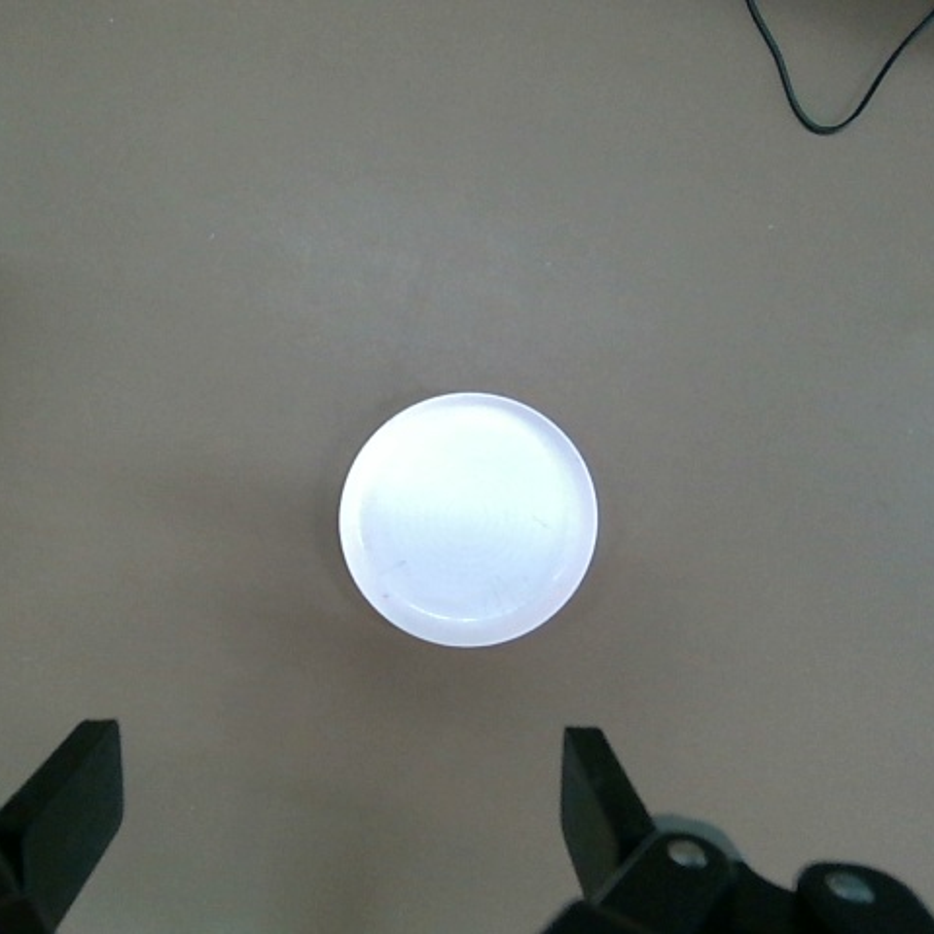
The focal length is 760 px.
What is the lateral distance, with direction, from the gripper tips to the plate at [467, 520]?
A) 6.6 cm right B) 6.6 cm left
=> A
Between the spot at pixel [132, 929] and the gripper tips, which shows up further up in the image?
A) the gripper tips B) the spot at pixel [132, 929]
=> A
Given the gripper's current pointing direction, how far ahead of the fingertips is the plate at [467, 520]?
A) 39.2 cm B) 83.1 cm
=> A
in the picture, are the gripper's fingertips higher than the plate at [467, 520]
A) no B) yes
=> A
